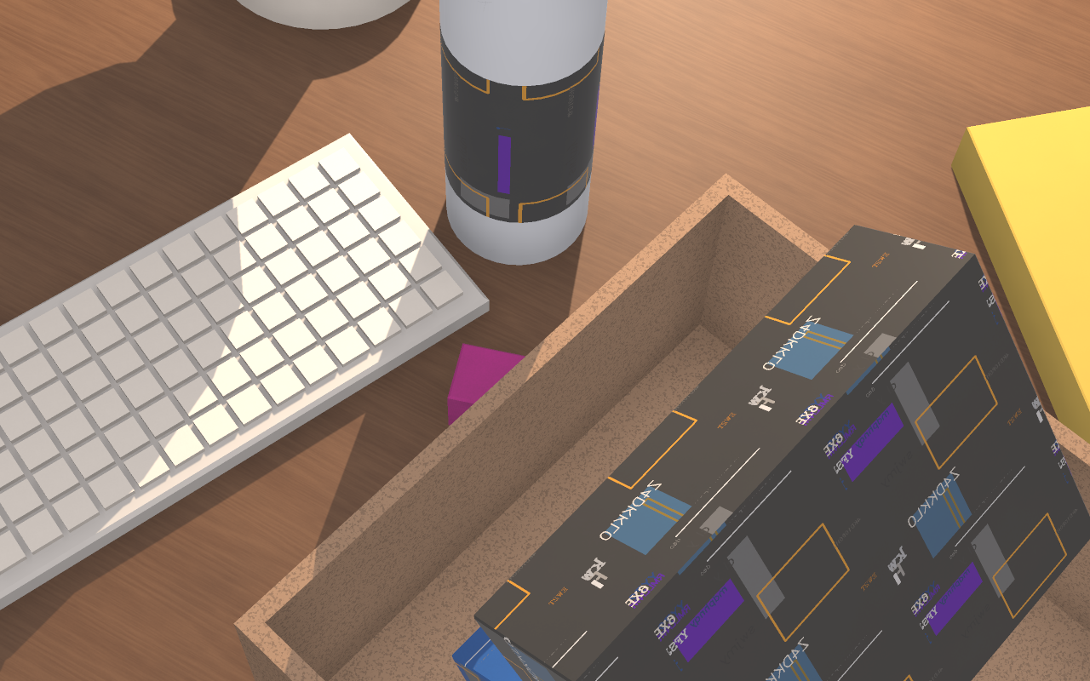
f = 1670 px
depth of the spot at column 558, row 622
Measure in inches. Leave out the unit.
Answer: 22.1
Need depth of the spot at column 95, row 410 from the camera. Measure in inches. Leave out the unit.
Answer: 31.9
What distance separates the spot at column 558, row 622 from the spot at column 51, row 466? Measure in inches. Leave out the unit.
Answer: 13.3
